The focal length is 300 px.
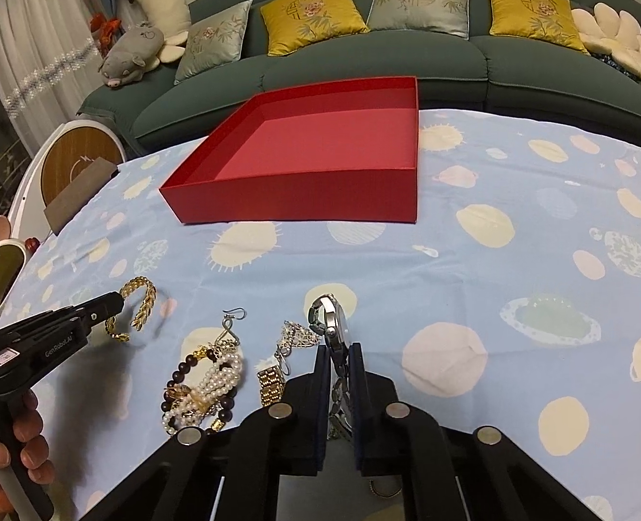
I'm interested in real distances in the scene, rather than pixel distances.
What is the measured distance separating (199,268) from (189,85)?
1181 millimetres

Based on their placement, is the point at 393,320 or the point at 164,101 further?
the point at 164,101

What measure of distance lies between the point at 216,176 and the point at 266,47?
1191mm

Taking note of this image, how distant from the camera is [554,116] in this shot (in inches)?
24.55

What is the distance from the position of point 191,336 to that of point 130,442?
0.319 feet

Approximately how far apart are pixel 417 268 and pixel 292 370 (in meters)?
0.10

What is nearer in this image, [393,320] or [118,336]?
[393,320]

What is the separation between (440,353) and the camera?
0.15m

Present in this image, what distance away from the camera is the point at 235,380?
16.0cm

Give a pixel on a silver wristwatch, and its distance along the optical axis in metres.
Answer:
(331, 317), 0.121 metres

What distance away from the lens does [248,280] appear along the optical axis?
22.0cm

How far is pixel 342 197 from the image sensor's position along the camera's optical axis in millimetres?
218

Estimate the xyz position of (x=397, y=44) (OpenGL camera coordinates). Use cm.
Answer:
(23.0, 69.3, -74.3)

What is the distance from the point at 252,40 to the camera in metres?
1.12

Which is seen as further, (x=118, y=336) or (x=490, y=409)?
(x=118, y=336)

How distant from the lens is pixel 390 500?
10.6 centimetres

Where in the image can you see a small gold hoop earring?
(383, 487)

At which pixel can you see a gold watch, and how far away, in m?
[271, 385], 0.157 m

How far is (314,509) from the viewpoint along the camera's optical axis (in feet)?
0.36

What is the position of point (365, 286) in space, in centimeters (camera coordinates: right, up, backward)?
(2.9, -1.7, -19.1)
